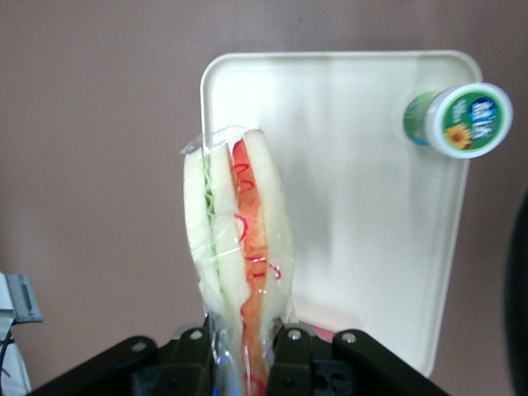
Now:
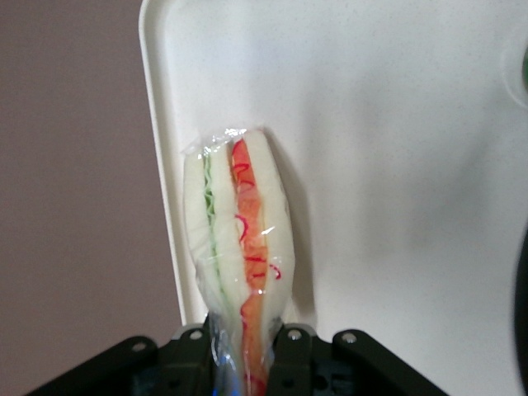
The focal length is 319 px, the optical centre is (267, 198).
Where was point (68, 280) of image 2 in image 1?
[130, 235]
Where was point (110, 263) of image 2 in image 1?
[162, 223]
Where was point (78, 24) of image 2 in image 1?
[160, 77]
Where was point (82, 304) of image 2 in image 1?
[138, 251]
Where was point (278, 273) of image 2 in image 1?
moved
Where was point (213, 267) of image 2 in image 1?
moved
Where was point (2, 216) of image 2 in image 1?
[90, 191]
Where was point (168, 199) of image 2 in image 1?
hidden
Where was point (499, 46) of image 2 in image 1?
[390, 110]
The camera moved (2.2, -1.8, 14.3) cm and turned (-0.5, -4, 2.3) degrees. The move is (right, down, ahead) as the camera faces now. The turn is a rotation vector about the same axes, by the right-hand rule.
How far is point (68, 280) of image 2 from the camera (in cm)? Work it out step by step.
Match in image 1: (130, 235)
Lens distortion: small
With the camera's turn undone = (130, 235) rotated by (0.5, 4, -2.3) degrees = (157, 236)
Shift in x = 157 - 68 = 89 px
Pixels from centre = 157 - 267 = -110 px
Depth = (focal length · move right - pixels from centre · move ahead) / shift = (319 · 2.2 - (-110) · 14.3) / 89 = (701.8 - (-1573)) / 89 = 2274.8 / 89 = 25.6 cm
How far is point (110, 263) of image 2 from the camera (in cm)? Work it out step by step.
Match in image 1: (162, 223)
Lens distortion: small
With the camera's turn undone = (162, 223) rotated by (0.5, 4, -2.3) degrees = (187, 223)
Shift in x = 187 - 110 = 77 px
Pixels from centre = 187 - 267 = -80 px
Depth = (focal length · move right - pixels from centre · move ahead) / shift = (319 · 2.2 - (-80) · 14.3) / 77 = (701.8 - (-1144)) / 77 = 1845.8 / 77 = 24.0 cm
